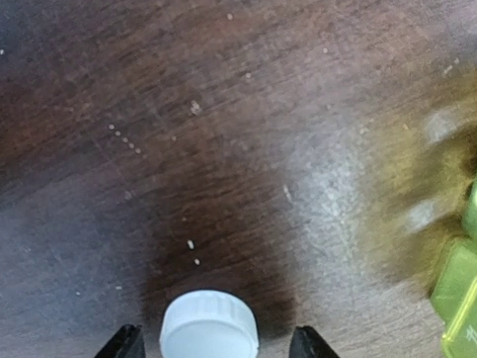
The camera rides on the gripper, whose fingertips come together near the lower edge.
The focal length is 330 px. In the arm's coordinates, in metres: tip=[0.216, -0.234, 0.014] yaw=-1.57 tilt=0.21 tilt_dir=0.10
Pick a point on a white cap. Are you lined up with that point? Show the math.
White cap: pixel (208, 339)
Spot straight below the gripper: (217, 343)
Gap right in the picture ≈ -0.003 m
Gap up in the picture ≈ 0.006 m
Picture right, in the arm's axes = (cos(yaw), sin(yaw)) = (cos(-1.57), sin(-1.57)) = (0.001, -1.000)
Picture up, in the arm's axes = (-sin(yaw), cos(yaw)) = (1.000, 0.001)
Move = gap right * picture right + gap up * picture up = -0.003 * (0.001, -1.000) + 0.006 * (1.000, 0.001) = (0.006, 0.003) m
Goal = tip + move = (0.216, -0.234) + (0.006, 0.003) = (0.222, -0.231) m
Length of the move = sqrt(0.006^2 + 0.003^2) = 0.007 m
Lined up (within 0.02 m)? 0.007 < 0.02, so yes
